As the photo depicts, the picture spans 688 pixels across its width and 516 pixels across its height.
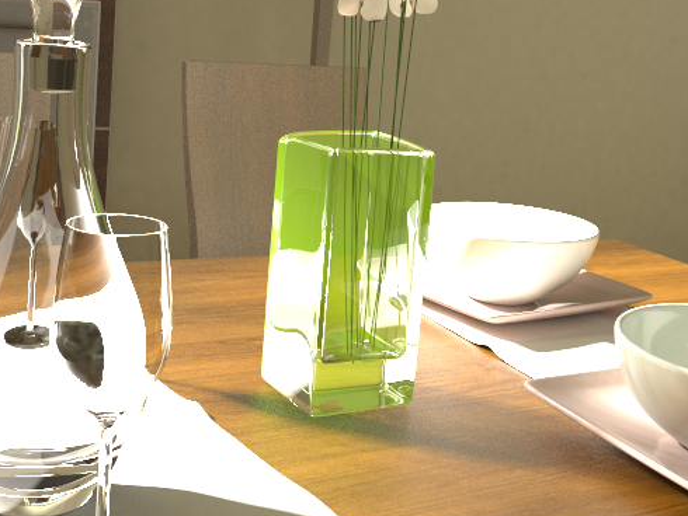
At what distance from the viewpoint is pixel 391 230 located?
1146mm

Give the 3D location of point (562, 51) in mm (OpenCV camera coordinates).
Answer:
(826, -785, 4635)

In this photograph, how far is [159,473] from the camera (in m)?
1.01

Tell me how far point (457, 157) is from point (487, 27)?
488mm

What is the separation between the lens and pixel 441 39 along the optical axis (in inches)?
172

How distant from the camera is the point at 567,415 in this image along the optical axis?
3.66ft

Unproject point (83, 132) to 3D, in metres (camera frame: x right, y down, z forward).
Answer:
(-0.18, -0.09, 0.88)

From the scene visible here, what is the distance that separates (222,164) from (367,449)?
1.10 meters

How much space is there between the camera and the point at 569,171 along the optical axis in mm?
4796

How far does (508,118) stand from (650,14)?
2.54 ft

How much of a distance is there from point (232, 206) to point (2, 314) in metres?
1.27

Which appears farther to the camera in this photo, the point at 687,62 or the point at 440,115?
the point at 687,62

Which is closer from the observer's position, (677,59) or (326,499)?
(326,499)

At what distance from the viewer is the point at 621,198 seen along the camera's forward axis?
4959 mm

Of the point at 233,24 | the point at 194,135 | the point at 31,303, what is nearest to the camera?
the point at 31,303

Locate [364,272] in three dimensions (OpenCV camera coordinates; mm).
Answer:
(19, 13, 1144)

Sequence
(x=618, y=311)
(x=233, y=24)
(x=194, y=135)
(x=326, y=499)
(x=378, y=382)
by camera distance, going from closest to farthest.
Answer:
(x=326, y=499), (x=378, y=382), (x=618, y=311), (x=194, y=135), (x=233, y=24)

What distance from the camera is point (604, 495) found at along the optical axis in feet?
3.38

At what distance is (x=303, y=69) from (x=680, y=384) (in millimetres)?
1300

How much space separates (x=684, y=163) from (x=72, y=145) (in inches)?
178

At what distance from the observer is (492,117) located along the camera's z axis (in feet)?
14.9

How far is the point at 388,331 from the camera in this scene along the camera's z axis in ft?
3.85

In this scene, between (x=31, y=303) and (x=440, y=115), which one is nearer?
(x=31, y=303)
